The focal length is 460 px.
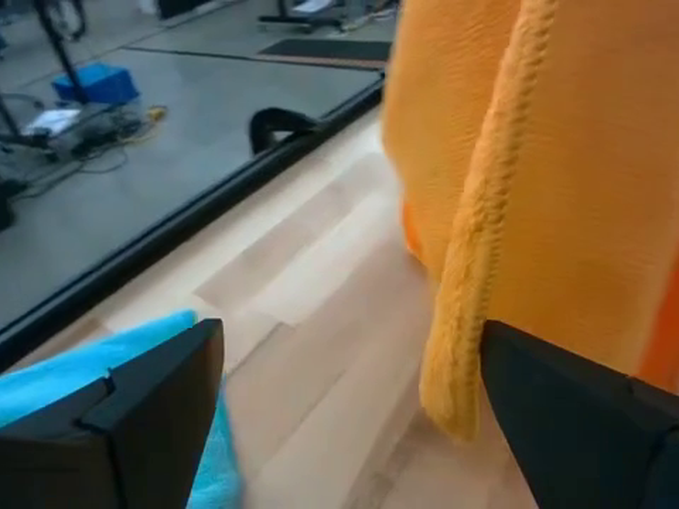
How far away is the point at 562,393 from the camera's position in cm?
7.8

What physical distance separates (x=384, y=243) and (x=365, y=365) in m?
0.11

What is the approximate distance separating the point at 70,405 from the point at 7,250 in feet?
8.16

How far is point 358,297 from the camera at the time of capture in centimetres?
29.7

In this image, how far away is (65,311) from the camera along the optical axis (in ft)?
0.99

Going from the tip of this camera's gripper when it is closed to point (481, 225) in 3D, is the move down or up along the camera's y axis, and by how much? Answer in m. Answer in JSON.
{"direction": "up", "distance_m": 0.027}

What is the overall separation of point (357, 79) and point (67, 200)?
1919 mm

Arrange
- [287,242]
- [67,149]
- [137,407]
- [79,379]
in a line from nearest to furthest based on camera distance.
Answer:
[137,407] < [79,379] < [287,242] < [67,149]

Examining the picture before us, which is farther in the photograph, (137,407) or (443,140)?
(443,140)

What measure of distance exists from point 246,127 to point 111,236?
3.583 ft

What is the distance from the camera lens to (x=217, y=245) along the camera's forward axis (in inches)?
14.18

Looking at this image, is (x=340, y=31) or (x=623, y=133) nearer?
(x=623, y=133)

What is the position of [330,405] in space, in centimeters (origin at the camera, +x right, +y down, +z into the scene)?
(-0.5, 7.9, 23.8)

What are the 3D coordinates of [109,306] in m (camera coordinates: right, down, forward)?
(-0.165, 0.037, 0.317)

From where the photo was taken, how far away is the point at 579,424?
7.4cm

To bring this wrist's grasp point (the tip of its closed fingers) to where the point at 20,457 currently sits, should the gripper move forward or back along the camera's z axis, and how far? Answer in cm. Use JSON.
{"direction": "back", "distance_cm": 6.9}

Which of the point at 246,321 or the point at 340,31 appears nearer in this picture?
the point at 246,321

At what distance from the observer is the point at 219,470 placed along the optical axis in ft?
0.66

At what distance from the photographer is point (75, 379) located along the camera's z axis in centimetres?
24.6

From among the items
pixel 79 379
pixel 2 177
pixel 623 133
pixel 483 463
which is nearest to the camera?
pixel 623 133

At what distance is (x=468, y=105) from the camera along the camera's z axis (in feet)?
0.40

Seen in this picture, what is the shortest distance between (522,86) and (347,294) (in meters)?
0.21

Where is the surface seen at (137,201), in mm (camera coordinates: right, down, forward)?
(-1021, -268, 2248)

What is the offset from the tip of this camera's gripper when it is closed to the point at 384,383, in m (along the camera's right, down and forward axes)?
(0.020, 0.049, 0.135)

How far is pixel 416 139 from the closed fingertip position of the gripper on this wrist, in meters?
0.07

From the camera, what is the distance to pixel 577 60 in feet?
0.36

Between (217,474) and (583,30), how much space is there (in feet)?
0.68
